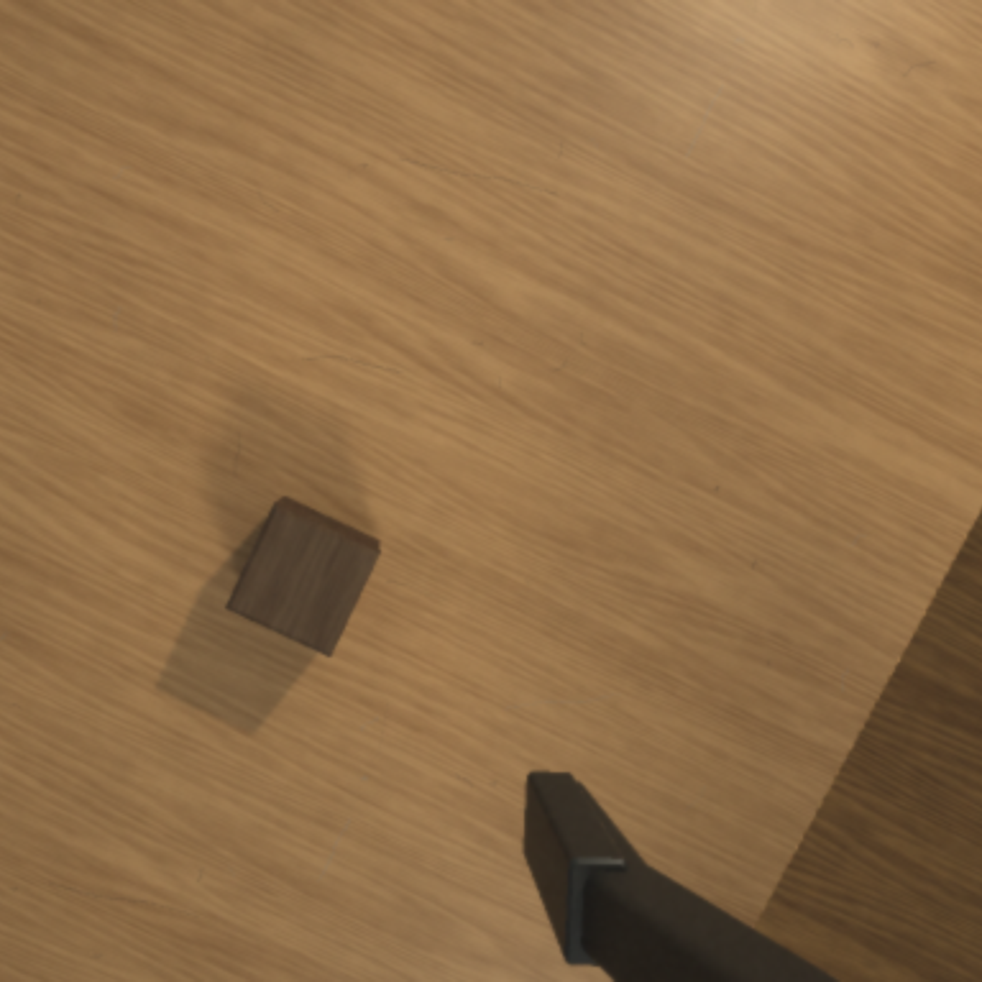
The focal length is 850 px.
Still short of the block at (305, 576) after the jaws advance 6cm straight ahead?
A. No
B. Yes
B.
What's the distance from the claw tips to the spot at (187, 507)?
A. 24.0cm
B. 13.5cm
B.
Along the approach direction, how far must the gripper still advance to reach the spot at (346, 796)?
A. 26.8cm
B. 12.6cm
B.
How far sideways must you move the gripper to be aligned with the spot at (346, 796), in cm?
Right 1.7cm
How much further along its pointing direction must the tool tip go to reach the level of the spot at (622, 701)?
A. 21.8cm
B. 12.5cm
B.
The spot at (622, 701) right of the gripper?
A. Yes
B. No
A.
